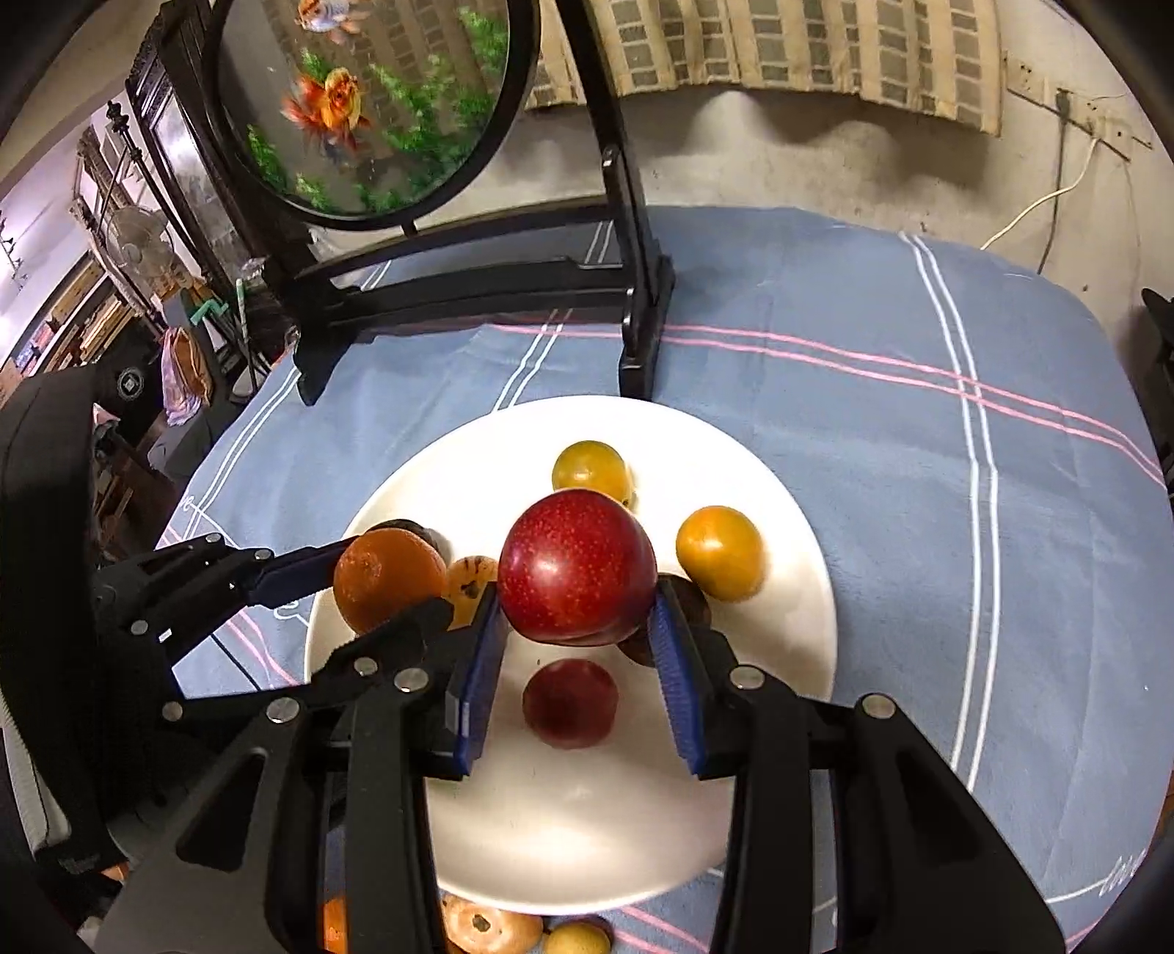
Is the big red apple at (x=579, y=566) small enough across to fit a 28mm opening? Nope
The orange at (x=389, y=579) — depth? Around 146mm.
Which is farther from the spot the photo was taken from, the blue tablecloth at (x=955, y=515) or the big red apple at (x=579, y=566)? The blue tablecloth is further.
